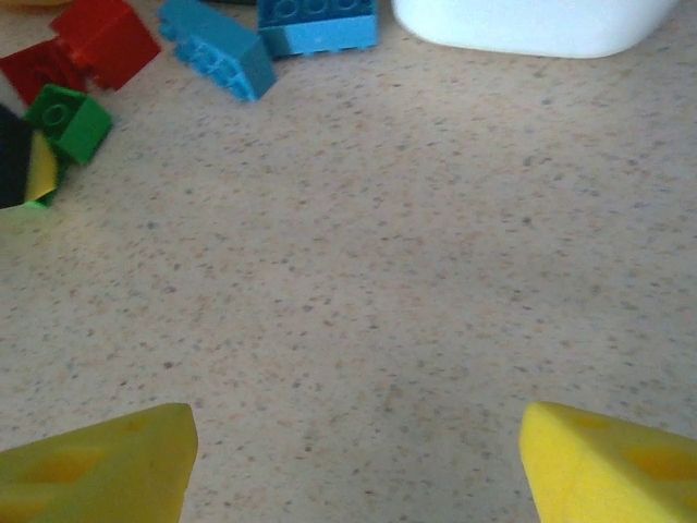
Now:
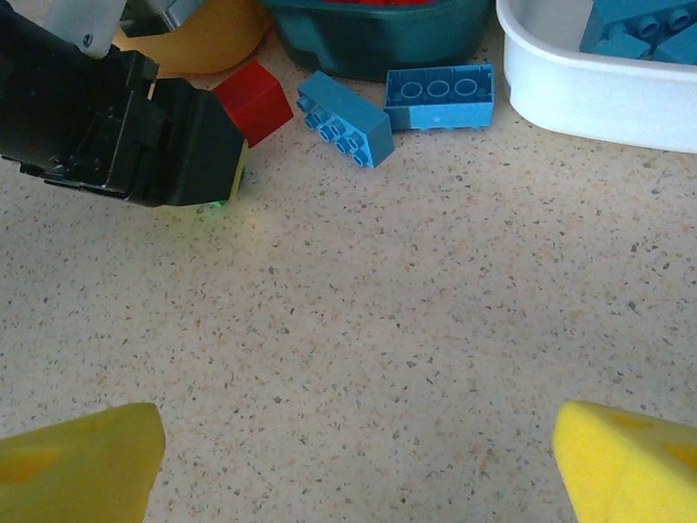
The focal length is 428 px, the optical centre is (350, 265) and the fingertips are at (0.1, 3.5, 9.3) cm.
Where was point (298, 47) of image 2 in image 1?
out of view
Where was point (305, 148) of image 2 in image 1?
[178, 86]
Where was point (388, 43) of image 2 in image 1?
out of view
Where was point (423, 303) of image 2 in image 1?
[316, 242]
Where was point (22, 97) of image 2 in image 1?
out of view
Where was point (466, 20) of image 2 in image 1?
out of view
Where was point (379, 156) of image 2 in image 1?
[258, 86]
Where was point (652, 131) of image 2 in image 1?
[542, 35]
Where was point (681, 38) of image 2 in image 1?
out of view
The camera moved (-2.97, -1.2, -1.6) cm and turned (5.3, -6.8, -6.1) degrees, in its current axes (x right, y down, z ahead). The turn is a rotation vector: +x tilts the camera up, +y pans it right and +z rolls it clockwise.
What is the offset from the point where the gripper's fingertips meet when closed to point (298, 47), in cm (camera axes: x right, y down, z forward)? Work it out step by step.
Match in image 1: out of view, so can't triangulate
Estimated depth ~ 28.2 cm
Right of the camera = (x - centre x) * depth / focal length = (298 - 350) * 28.2 / 428 = -3.4 cm
Down from the camera = (y - centre y) * depth / focal length = (47 - 265) * 28.2 / 428 = -14.4 cm
Offset = (right, down, depth) - fingertips = (-3.4, -14.4, 28.2) - (0.1, 3.5, 9.3) = (-3.5, -17.9, 18.9) cm
If I closed now, would that point be between the fingertips? no
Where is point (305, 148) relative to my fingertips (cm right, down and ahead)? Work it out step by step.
Match in image 1: (178, 86)
Lens distortion: small
With the camera's turn undone = (178, 86) rotated by (-5.3, 6.8, 6.1) degrees = (256, 123)
Disparity in x = 256 - 305 = -49 px
Pixels from centre = 256 - 350 = -94 px
Depth = (focal length * move right - pixels from centre * move ahead) / disparity = (428 * (-2.97) - (-94) * (-1.6)) / (-49) = (-1271.16 - 150.4) / (-49) = -1421.56 / (-49) = 29.0 cm
Right of the camera = (x - centre x) * depth / focal length = (305 - 350) * 29.0 / 428 = -3.0 cm
Down from the camera = (y - centre y) * depth / focal length = (148 - 265) * 29.0 / 428 = -7.9 cm
Offset = (right, down, depth) - fingertips = (-3.0, -7.9, 29.0) - (0.1, 3.5, 9.3) = (-3.1, -11.4, 19.7) cm
If I closed now, would that point be between the fingertips? no
